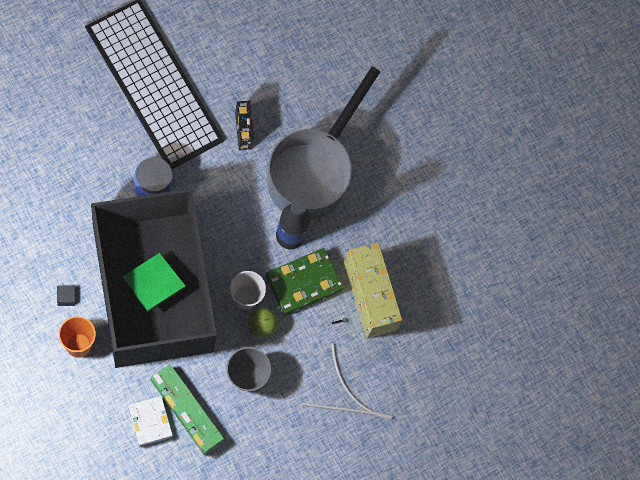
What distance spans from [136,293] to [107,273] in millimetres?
101

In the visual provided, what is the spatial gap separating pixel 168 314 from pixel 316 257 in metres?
0.323

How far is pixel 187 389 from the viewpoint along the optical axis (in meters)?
3.892

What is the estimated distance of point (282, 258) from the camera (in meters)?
4.018

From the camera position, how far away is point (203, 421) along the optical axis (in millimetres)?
3879

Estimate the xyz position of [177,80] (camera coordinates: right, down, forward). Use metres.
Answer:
(-0.297, -0.333, 4.078)

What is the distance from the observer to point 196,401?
388.8 cm

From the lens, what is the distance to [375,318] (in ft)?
12.790

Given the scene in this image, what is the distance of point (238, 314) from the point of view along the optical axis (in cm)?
398.0

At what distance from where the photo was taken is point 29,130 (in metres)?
4.037

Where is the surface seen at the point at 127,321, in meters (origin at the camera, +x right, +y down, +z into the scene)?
(-0.389, 0.165, 3.952)

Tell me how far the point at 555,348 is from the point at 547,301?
0.100 metres

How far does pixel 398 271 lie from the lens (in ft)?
13.232

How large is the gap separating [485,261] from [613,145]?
15.04 inches
